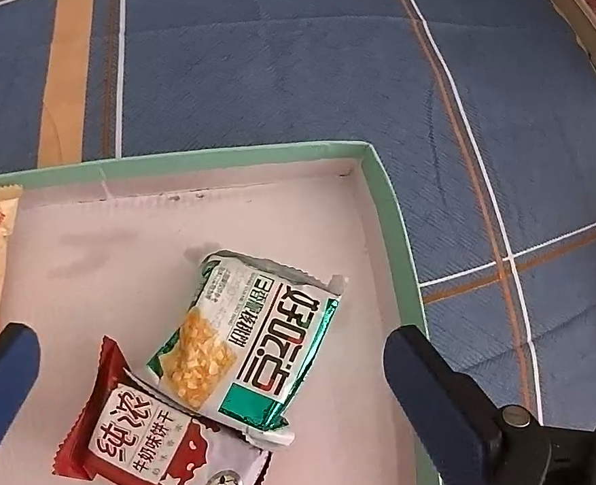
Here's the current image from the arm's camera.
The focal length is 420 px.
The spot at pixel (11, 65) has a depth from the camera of 0.195 meters.
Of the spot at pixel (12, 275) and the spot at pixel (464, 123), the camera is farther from the spot at pixel (464, 123).
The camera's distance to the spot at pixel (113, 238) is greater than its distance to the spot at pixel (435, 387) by 0.096 meters.
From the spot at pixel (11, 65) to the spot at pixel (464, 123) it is 0.283 meters.
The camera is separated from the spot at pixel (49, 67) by 0.199 meters.
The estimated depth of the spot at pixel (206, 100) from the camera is 0.210 meters.
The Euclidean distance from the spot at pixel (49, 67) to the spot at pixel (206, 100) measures 0.100 meters.
